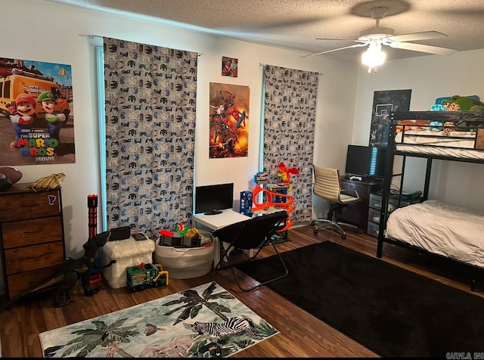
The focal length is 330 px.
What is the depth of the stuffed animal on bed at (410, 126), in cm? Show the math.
Endpoints: (395, 127), (429, 123)
Actual size: about 38.0 cm
Size in pixels = sqrt((429 - 395)^2 + (127 - 123)^2) = 34 px
Depth = focal length * actual size / size in pixels = 330 * 38.0 / 34 = 368.8 cm
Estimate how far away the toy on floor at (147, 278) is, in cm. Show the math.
Endpoints: (127, 279), (168, 272)
Actual size: about 39.6 cm
Size in pixels = sqrt((168 - 127)^2 + (279 - 272)^2) = 42 px
Depth = focal length * actual size / size in pixels = 330 * 39.6 / 42 = 311.1 cm
